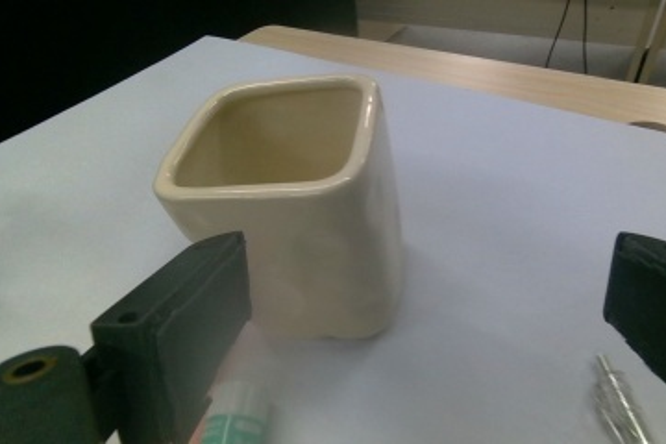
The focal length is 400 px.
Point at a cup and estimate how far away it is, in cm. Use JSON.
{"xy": [276, 167], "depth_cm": 21.2}
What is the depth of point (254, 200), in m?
0.131
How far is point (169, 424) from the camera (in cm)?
6.3
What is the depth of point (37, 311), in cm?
25.0
